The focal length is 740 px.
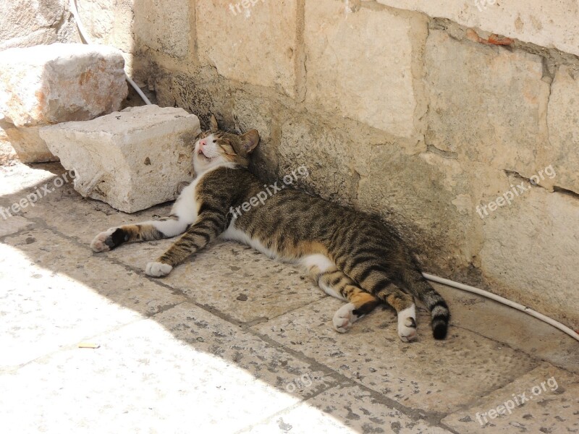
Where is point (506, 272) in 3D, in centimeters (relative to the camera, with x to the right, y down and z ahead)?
(113, 29, 383)

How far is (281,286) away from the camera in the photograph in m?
4.19

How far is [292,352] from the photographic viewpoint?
139 inches

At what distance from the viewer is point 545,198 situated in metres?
3.56

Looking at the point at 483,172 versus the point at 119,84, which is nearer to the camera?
the point at 483,172

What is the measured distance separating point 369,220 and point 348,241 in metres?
0.21

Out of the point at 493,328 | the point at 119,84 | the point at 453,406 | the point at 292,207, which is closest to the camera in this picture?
the point at 453,406

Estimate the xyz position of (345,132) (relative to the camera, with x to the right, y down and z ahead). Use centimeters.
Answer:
(34, -50, 441)

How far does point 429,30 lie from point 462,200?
0.90m

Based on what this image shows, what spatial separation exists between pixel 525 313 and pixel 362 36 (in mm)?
1739

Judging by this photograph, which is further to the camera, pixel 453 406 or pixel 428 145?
pixel 428 145

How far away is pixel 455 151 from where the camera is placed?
3.89 metres

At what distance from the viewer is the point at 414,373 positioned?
3.37 meters

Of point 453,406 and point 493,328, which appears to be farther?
point 493,328

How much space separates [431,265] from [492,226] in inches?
19.5

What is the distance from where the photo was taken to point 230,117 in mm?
5215

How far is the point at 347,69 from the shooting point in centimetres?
428

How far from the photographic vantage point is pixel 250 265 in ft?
14.5

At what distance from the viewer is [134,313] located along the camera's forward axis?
3824 mm

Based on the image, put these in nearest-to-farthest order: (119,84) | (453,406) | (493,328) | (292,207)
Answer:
1. (453,406)
2. (493,328)
3. (292,207)
4. (119,84)

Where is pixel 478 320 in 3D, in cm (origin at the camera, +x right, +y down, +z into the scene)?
(98, 54, 382)

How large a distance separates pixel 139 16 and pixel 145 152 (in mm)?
1398

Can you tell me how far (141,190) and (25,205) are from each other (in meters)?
0.81
